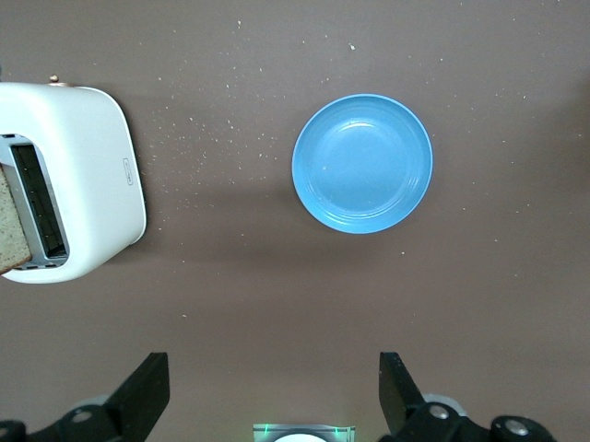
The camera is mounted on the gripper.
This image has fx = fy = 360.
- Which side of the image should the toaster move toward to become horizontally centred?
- right
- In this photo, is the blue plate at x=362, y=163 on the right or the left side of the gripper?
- right
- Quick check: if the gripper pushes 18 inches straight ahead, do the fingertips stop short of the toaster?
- no
